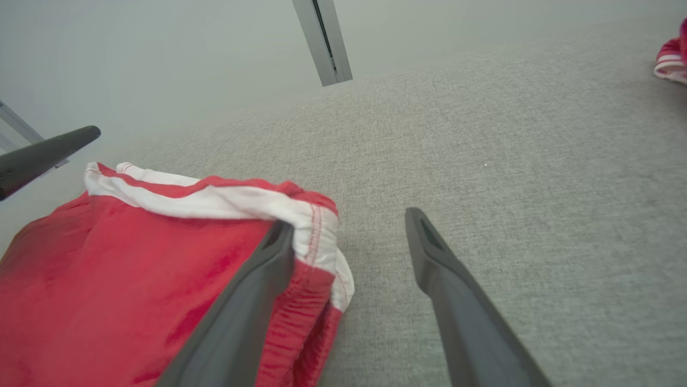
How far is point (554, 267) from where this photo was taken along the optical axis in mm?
109

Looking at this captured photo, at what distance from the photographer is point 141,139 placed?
377mm

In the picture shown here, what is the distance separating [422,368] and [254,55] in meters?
0.665

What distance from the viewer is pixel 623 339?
0.087m

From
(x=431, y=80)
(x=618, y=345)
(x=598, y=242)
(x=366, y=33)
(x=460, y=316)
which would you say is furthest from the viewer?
(x=366, y=33)

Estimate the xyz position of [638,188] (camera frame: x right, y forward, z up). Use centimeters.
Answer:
(14.1, 12.0, 0.2)

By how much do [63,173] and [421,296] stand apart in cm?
54.1

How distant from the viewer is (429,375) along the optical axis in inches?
3.81

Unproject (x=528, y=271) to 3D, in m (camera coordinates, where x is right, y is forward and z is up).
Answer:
(0.078, 0.110, -0.033)

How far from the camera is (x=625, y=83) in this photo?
17.4cm

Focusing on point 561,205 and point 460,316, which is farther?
point 561,205

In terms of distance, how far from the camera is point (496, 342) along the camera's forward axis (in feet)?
0.191

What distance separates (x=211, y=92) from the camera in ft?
2.185

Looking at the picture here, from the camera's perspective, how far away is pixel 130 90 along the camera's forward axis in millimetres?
680

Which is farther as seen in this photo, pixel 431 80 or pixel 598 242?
pixel 431 80

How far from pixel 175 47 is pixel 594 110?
2.470 ft

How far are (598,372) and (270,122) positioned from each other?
290 millimetres

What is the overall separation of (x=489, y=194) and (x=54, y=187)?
52.3cm

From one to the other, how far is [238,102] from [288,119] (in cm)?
48.3

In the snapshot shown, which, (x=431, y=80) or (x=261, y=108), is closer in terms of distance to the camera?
(x=431, y=80)

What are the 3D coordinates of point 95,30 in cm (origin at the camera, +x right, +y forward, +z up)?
(-57.5, 57.5, 37.6)

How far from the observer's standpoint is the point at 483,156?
0.160 meters

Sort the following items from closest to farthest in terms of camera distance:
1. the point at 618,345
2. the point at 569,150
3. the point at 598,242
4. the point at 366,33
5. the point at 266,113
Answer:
1. the point at 618,345
2. the point at 598,242
3. the point at 569,150
4. the point at 266,113
5. the point at 366,33
